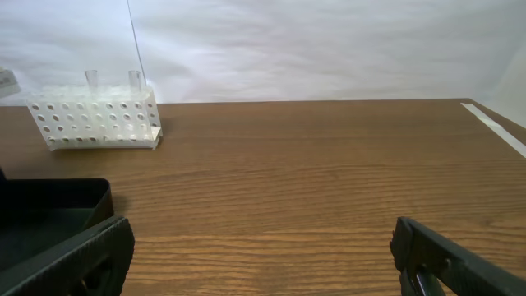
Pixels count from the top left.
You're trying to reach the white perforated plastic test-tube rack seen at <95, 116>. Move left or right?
Left
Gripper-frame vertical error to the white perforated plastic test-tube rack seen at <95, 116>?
Down 8.1 cm
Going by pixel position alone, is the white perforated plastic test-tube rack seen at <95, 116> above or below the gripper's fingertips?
Above
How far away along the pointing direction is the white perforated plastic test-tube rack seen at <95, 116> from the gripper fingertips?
32.5 cm
